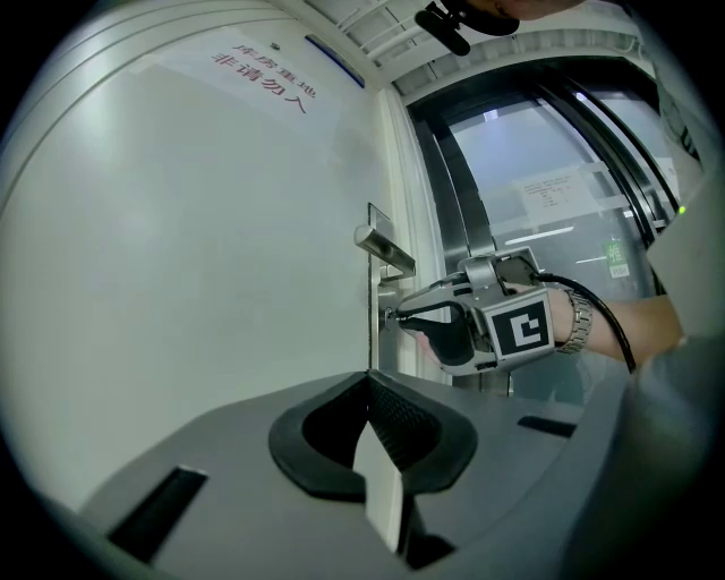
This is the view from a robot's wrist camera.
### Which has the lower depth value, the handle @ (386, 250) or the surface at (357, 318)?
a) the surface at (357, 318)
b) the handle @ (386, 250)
b)

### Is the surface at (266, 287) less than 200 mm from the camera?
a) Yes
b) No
a)

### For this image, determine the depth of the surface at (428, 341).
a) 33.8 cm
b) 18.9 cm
b)

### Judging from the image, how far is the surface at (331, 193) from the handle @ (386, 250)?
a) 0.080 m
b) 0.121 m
b)

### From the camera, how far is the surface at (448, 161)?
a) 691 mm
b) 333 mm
a)

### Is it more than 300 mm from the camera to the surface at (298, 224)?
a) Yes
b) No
b)

